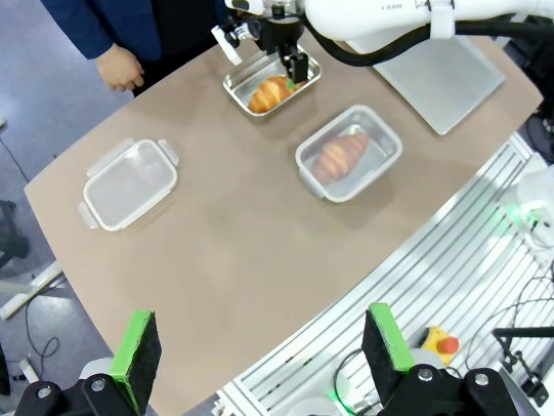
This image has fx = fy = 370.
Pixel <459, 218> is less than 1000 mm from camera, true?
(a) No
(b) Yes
(b)
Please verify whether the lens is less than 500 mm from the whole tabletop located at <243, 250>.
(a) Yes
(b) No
(b)
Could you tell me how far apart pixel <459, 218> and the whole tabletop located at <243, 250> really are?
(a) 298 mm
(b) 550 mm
(b)
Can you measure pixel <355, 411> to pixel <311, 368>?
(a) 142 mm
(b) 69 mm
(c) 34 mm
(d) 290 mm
(a)
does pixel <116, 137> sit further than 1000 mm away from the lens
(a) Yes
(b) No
(b)
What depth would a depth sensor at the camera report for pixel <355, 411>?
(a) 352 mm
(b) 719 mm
(b)
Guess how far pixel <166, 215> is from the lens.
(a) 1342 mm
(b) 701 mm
(b)
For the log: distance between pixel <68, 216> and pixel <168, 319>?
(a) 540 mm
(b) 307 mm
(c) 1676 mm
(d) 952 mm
(b)
